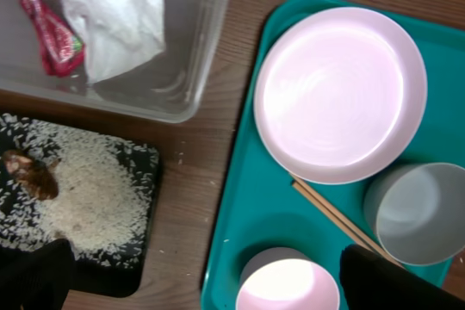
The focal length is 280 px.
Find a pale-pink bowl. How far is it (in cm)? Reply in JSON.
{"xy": [340, 97], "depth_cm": 31.7}
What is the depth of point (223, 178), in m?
0.337
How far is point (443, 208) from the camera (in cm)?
33.9
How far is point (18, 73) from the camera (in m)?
0.301
